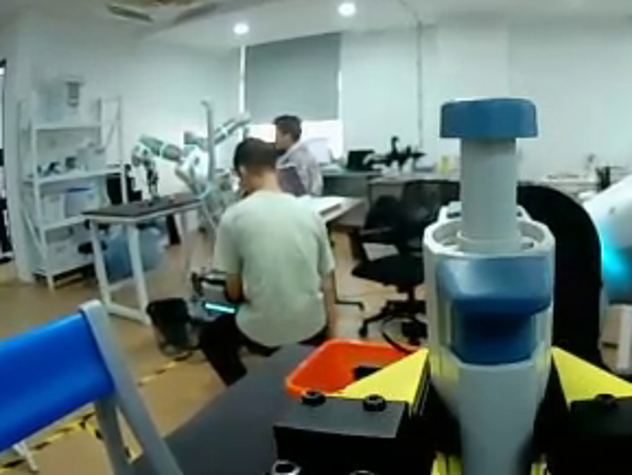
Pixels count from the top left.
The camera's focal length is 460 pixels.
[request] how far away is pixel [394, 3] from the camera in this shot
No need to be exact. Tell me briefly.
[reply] The camera is 4.3 metres from pixel [394, 3].
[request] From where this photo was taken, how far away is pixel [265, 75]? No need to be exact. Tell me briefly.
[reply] It's about 6.2 metres away.
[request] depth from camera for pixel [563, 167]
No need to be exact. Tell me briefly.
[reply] It's about 4.6 metres away.
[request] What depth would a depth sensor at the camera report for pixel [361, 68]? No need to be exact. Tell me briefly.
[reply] Roughly 5.5 metres from the viewpoint.
